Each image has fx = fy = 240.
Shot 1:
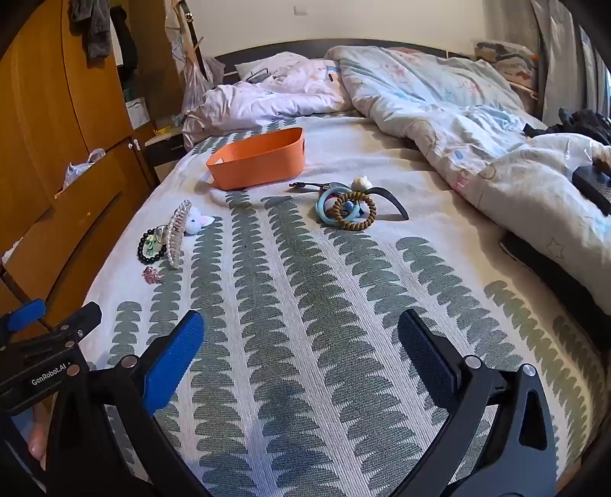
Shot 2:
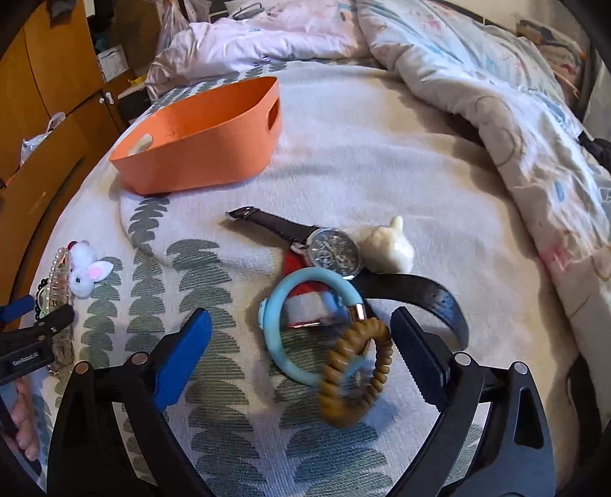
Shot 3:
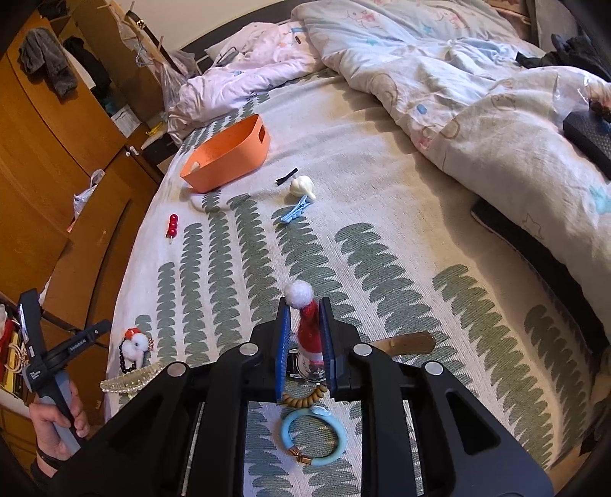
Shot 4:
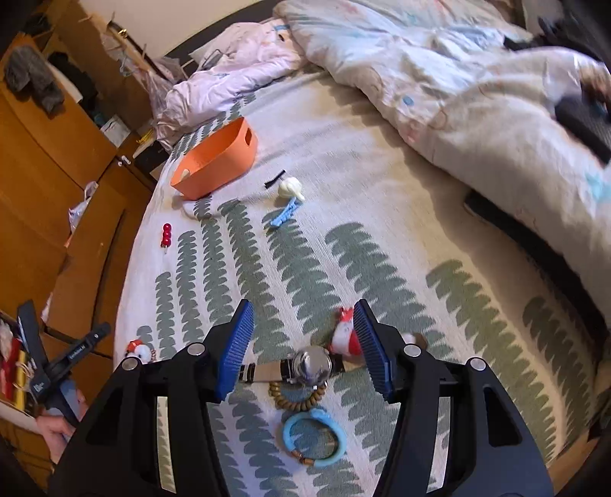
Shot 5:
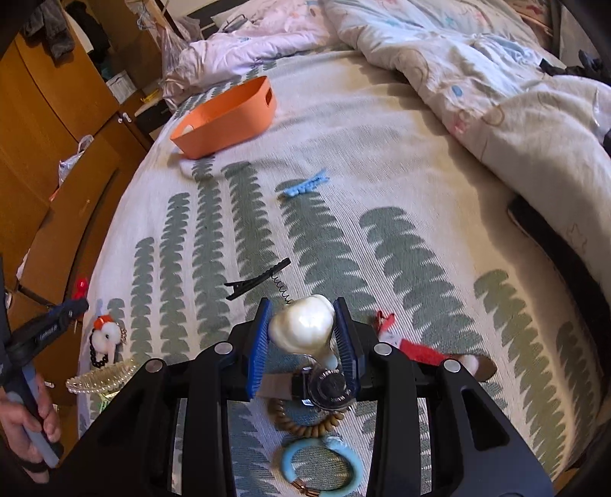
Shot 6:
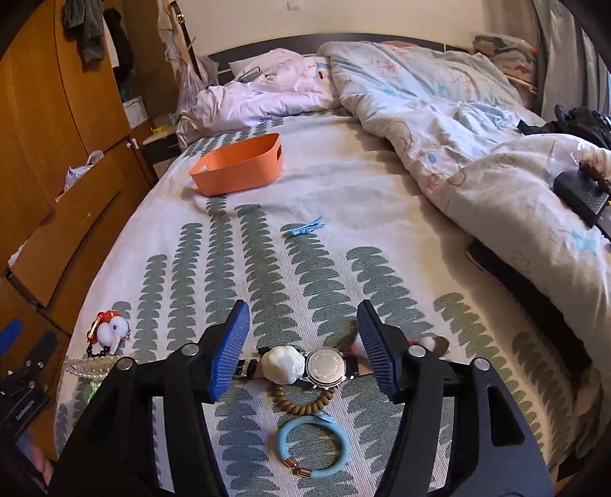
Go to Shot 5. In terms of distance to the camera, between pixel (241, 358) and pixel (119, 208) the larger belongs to pixel (119, 208).
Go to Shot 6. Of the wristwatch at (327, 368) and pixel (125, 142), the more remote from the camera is pixel (125, 142).
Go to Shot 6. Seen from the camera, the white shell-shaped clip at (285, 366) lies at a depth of 16.3 centimeters.
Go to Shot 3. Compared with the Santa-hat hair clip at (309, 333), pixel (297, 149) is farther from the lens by 30.2 centimeters.
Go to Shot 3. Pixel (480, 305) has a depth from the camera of 17.4 centimeters.
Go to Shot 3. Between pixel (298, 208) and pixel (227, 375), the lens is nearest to pixel (227, 375).
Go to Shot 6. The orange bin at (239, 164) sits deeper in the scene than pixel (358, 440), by 26.8 centimeters.
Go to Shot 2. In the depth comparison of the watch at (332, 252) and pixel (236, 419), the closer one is pixel (236, 419).
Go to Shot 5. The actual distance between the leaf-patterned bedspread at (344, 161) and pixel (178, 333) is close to 27.8 centimeters.
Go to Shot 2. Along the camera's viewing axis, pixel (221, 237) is 17.0 centimeters out.
